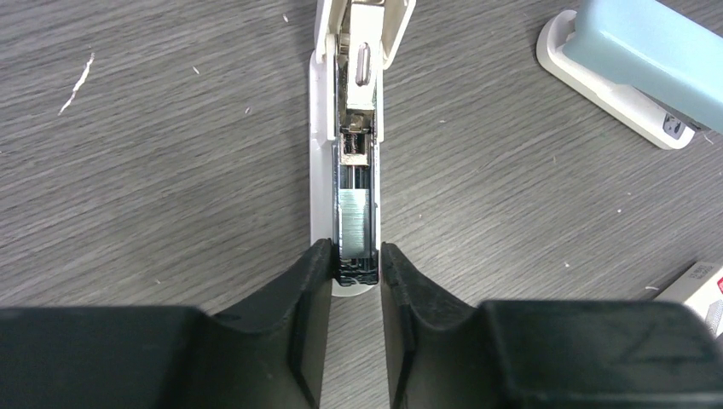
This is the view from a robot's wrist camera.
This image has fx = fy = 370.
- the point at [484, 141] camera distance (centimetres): 18
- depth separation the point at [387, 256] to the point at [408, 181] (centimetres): 4
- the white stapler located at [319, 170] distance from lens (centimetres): 15
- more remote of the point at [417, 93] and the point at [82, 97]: point at [417, 93]
